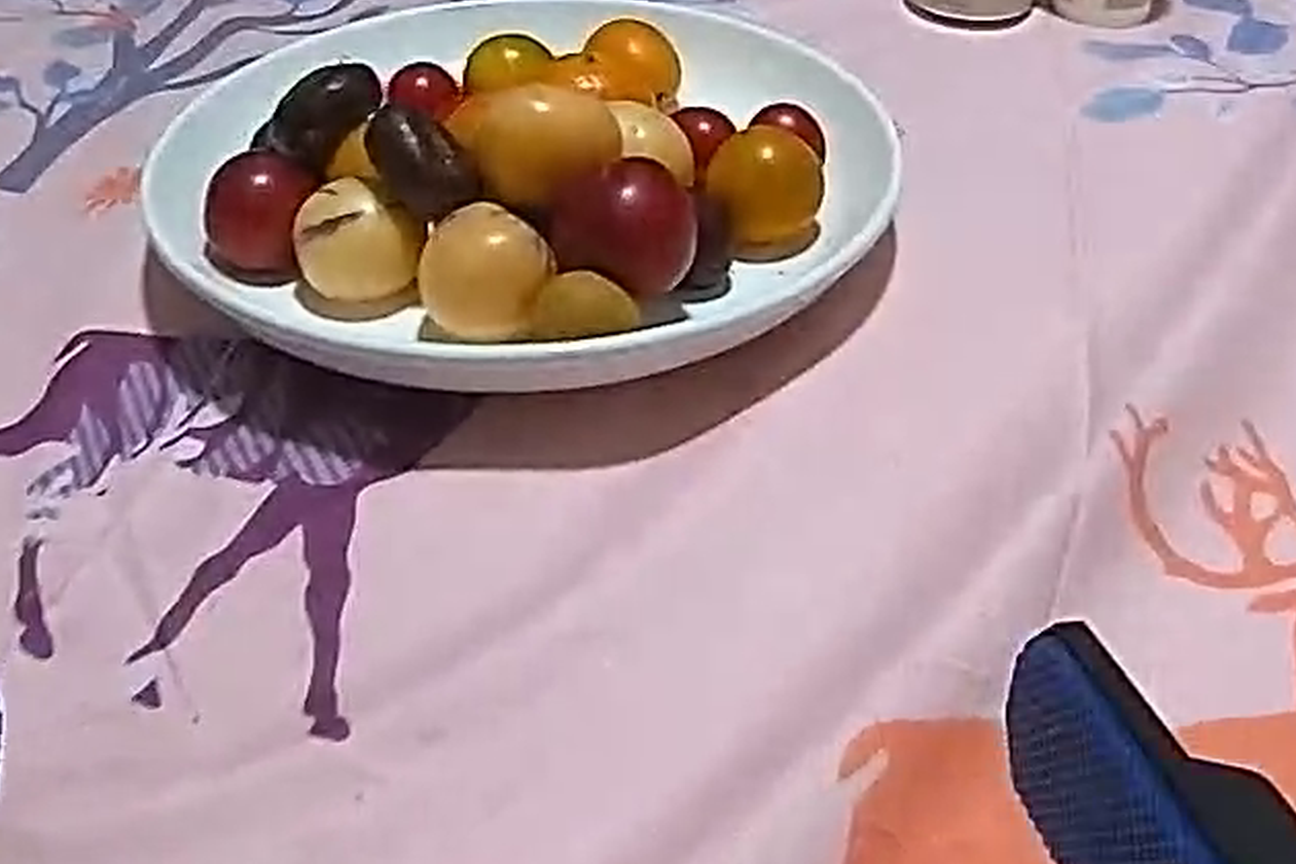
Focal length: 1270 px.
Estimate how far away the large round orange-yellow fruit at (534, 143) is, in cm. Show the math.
Physical span ≈ 4.3 cm
Opposite edges: (479, 169), (609, 108)
Span in the image = √((609 - 479)² + (169 - 108)²) = 144 px
Depth = focal length × physical span / span in the image = 1270 × 4.3 / 144 = 37.9 cm
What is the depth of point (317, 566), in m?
0.314
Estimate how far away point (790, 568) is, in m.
0.294
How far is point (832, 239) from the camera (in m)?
0.394
